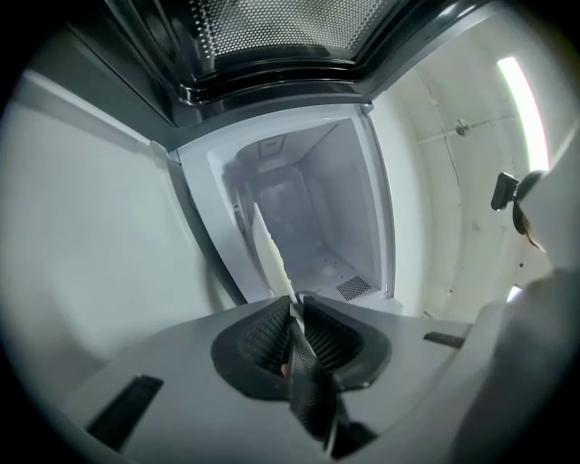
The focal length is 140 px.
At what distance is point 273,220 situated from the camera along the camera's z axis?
0.402 metres

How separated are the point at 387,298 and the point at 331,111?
32.2 centimetres

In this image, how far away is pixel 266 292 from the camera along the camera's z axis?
6.49 inches

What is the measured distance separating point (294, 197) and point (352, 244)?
213 millimetres

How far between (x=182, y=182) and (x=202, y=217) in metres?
0.059

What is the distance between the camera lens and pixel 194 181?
118mm

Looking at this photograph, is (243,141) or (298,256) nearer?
(243,141)

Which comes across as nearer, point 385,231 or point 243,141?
point 243,141

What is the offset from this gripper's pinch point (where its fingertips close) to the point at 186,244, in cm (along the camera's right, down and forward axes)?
(-11.0, -4.1, 0.4)

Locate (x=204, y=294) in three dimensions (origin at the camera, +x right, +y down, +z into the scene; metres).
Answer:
(-0.083, 0.060, 0.111)

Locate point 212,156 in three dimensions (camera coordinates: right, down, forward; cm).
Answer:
(-8.3, -7.9, 12.1)

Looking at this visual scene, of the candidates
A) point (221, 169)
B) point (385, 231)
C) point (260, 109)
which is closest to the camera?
point (260, 109)

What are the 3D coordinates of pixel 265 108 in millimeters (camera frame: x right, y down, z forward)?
(-24, -111, 97)

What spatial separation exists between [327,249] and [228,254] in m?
0.321

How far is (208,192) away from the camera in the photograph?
0.125 meters

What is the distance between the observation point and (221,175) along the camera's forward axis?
0.155 meters

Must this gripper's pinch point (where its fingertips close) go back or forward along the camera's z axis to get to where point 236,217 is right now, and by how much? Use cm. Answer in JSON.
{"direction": "forward", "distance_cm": 5.5}

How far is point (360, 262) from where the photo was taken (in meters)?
0.261

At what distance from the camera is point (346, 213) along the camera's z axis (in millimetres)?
265

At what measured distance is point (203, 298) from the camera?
10.7cm

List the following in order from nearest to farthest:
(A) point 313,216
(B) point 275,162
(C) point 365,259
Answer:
(C) point 365,259 < (B) point 275,162 < (A) point 313,216

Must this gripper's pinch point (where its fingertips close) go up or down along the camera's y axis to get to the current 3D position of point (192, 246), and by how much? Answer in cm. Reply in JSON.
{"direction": "up", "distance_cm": 3.8}

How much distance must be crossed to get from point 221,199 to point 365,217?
201 millimetres

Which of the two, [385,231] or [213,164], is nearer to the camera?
[213,164]

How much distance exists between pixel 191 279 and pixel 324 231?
0.367 meters

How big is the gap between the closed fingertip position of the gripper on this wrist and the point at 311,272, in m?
0.239

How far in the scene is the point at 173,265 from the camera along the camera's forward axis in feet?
0.285
